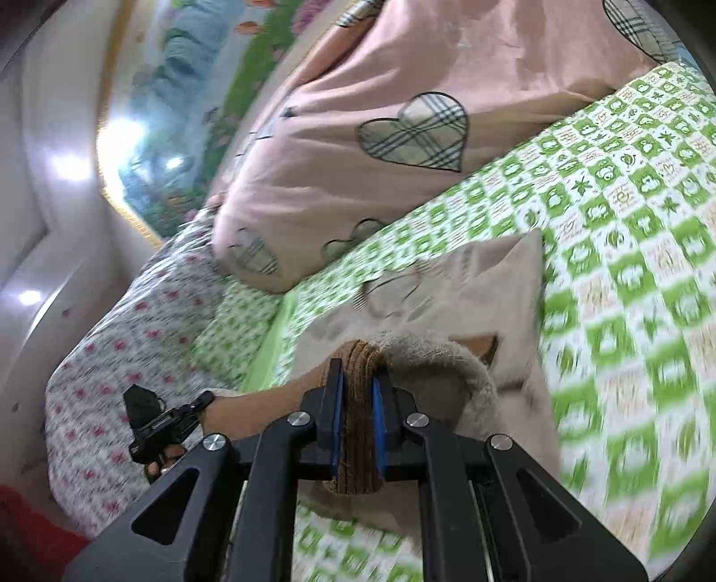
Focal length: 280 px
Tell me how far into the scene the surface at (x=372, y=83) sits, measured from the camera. Around 39.3 centimetres.
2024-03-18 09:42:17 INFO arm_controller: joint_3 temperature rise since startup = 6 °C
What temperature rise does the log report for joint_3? 6 °C
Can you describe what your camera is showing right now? My gripper is holding part of a garment by its ribbed edge over a patterned bed, with another gripper on the left also at the fabric and a large pink cloth item with plaid hearts behind.
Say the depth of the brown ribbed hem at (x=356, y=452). Around 10.0 centimetres.
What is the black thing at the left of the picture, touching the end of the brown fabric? Another gripper
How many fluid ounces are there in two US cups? Two US cups hold 16 US fluid ounces.
